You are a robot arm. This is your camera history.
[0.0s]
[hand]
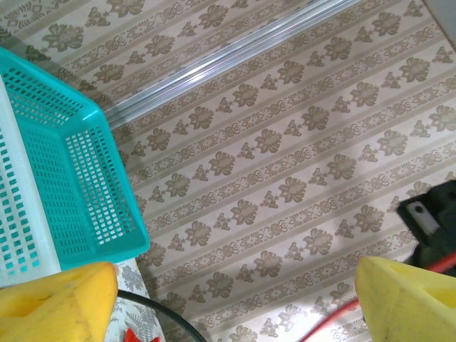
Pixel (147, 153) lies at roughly 77.9 cm from the camera.
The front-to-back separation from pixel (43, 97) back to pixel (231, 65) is 24.7 cm.
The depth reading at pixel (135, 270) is 66.6 cm.
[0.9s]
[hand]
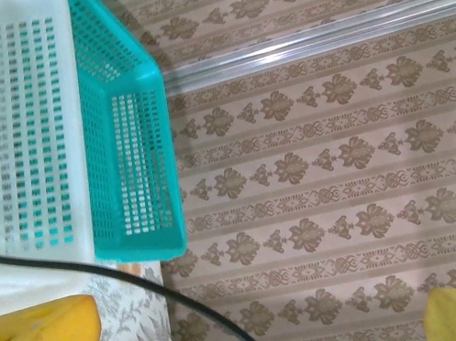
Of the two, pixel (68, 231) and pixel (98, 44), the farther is pixel (98, 44).
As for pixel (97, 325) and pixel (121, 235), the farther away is pixel (121, 235).
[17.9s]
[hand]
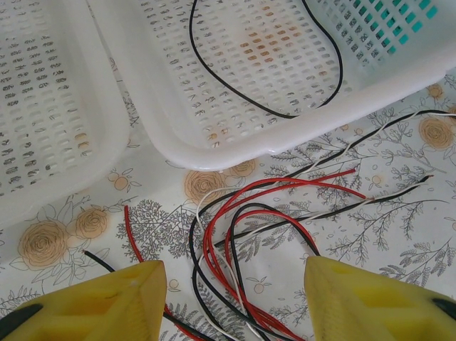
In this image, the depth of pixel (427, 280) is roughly 25.5 cm.
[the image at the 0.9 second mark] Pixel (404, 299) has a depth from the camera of 63.7 cm.
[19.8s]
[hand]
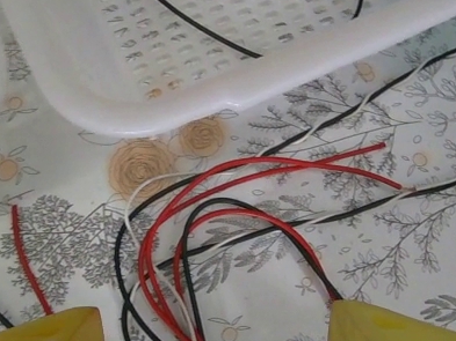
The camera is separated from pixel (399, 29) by 18.6 cm.
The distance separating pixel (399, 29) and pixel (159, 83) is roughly 14.5 cm.
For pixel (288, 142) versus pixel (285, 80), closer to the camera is pixel (285, 80).
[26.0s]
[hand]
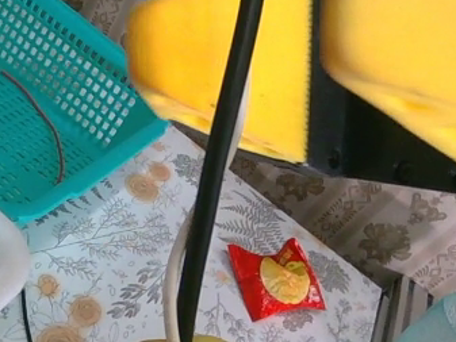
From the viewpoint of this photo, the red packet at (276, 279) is 55.3 cm away.
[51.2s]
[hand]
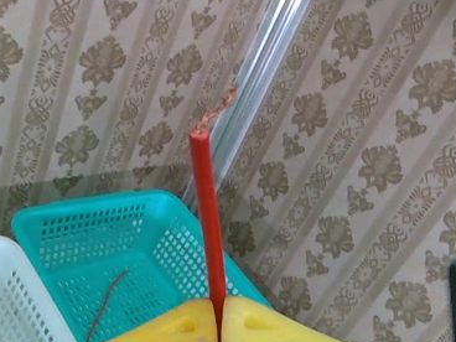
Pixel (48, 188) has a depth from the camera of 68.8 cm.
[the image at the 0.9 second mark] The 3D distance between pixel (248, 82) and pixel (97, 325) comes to 74.3 cm.
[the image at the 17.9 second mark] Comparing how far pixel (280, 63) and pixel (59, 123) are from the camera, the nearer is pixel (59, 123).
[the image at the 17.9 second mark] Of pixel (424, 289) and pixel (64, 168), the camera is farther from pixel (64, 168).
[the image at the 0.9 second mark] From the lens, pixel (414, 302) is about 63.1 cm away.
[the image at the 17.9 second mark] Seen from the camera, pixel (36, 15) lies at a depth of 29.7 cm.
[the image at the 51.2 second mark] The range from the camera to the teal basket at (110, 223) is 71.5 cm.
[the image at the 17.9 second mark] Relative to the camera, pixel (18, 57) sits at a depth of 28.0 cm.
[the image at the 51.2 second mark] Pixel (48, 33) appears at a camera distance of 53.3 cm.
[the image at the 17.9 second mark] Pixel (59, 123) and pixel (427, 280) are 37.7 cm apart.
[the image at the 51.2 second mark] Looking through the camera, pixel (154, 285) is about 73.2 cm away.
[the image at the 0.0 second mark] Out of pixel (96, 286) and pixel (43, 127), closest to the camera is pixel (96, 286).
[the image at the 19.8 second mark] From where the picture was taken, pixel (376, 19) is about 18.6 cm away.
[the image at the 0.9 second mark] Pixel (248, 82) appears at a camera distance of 79.7 cm.
